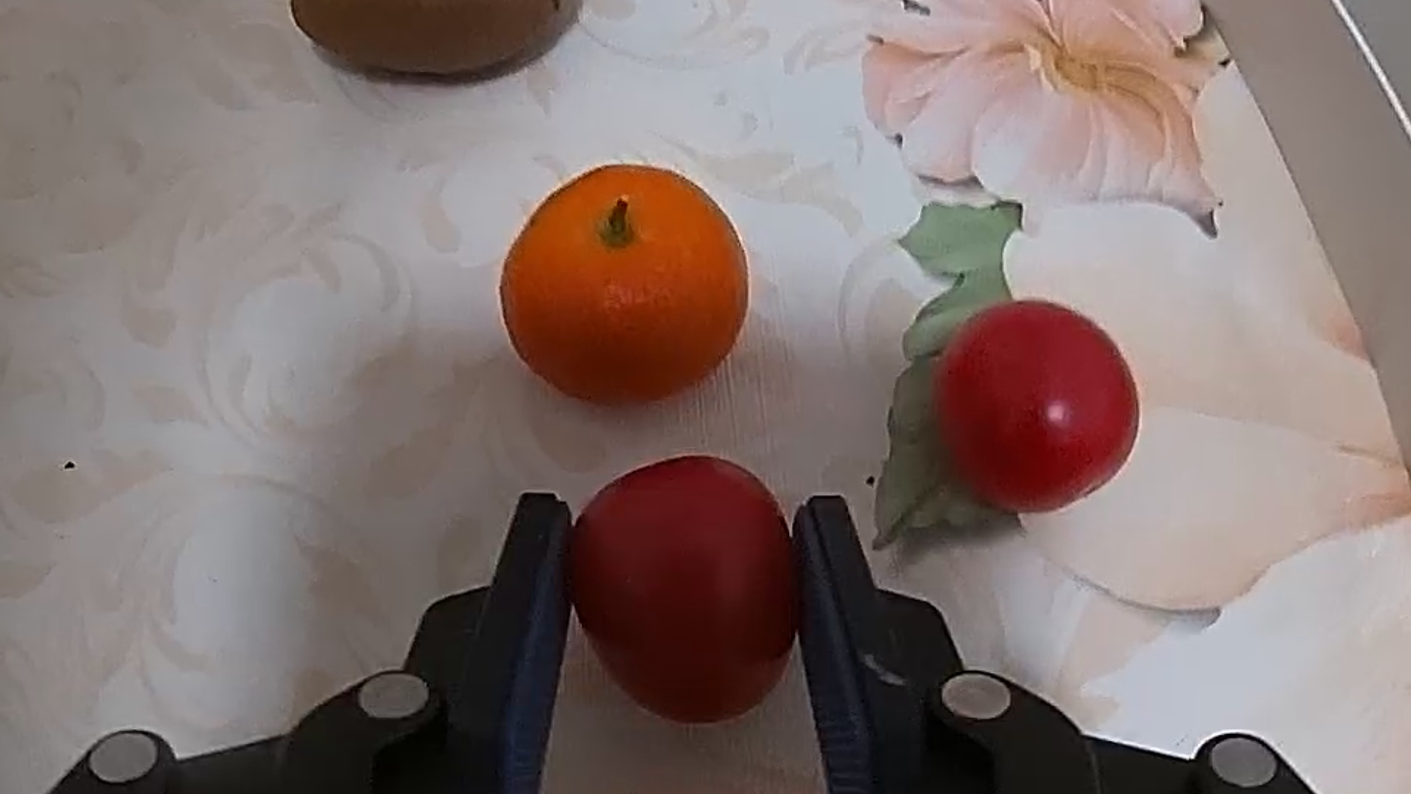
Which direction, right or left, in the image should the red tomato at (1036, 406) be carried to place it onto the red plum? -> left
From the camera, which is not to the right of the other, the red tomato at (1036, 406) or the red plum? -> the red plum
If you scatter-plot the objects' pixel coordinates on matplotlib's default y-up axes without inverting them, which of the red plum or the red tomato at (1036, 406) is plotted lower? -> the red tomato
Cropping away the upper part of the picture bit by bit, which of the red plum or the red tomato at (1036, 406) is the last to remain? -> the red plum
